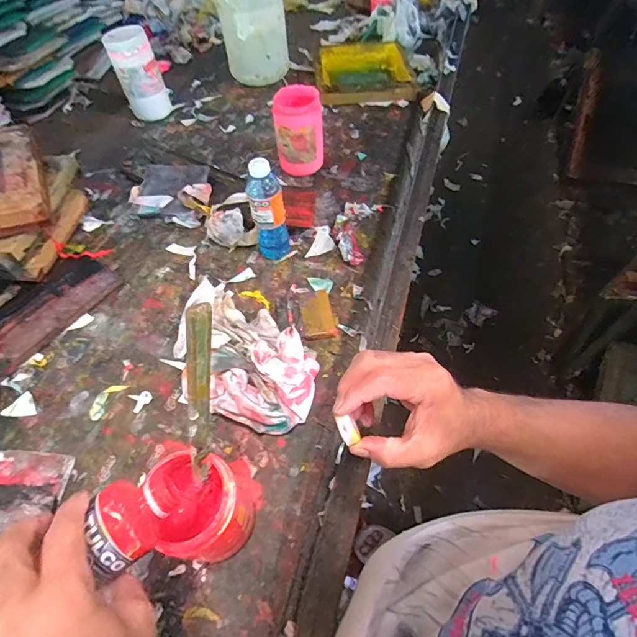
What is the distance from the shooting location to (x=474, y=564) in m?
0.332

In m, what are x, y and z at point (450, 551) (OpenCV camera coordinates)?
(0.120, 0.211, 0.363)

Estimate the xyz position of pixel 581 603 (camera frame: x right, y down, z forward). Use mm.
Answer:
(162, 176, 247)

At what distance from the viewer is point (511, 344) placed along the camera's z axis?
1766 millimetres

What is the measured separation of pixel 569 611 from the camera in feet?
0.820

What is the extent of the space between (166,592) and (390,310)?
48.9 centimetres

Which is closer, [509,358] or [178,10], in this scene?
[178,10]

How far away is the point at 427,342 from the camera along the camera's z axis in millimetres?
1804

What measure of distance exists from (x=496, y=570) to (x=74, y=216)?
886mm

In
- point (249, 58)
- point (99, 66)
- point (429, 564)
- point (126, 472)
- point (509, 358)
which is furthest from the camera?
point (509, 358)

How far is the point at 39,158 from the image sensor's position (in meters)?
0.778

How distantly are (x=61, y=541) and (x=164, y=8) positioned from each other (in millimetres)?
1617

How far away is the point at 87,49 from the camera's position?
115.6cm

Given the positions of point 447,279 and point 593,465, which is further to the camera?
point 447,279

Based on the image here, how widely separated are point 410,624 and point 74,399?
0.535 m

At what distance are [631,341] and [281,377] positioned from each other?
1401mm

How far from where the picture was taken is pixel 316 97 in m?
0.788

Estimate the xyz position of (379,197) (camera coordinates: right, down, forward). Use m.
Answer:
(0.126, -0.249, 0.823)

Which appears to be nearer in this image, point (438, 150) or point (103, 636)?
point (103, 636)

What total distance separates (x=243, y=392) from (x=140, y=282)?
32.1cm

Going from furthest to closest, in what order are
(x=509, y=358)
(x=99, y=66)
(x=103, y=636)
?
(x=509, y=358)
(x=99, y=66)
(x=103, y=636)

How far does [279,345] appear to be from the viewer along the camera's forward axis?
601 mm

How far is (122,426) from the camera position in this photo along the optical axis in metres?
0.571
